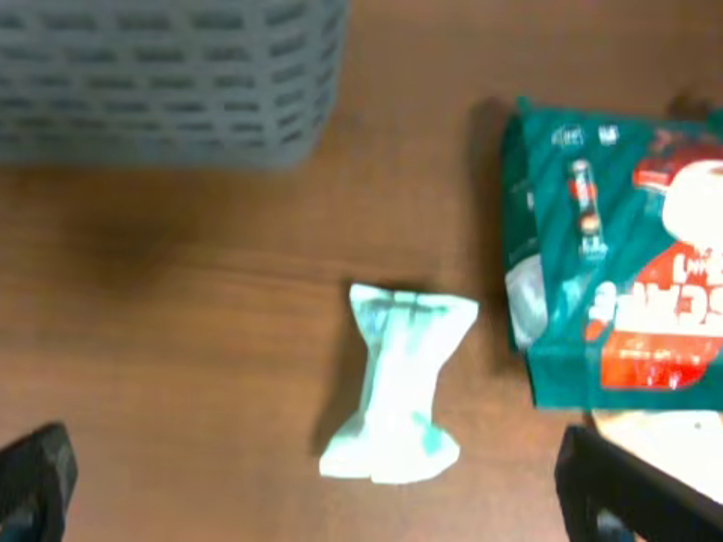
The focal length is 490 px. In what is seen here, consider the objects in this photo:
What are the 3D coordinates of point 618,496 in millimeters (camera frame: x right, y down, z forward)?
(40, 35, 80)

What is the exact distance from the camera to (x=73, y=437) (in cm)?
31.3

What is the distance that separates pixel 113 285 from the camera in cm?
35.2

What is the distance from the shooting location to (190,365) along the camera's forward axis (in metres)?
0.34

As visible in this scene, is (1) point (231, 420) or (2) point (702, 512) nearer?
(2) point (702, 512)

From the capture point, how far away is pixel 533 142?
347mm

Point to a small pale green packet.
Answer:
(399,384)

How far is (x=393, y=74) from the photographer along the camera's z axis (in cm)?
43.7

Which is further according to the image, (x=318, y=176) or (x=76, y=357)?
(x=318, y=176)

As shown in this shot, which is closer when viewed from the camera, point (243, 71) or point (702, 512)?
point (702, 512)

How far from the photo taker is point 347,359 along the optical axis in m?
0.34

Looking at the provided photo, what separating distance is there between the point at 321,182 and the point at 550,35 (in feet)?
0.85

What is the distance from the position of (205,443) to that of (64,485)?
0.25 m

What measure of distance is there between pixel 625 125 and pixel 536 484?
9.60 inches

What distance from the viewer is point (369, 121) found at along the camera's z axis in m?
0.42

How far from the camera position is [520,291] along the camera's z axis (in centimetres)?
32.8

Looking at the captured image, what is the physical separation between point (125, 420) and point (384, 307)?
7.55 inches

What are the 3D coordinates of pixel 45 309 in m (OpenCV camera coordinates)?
(-0.235, 0.029, 0.342)
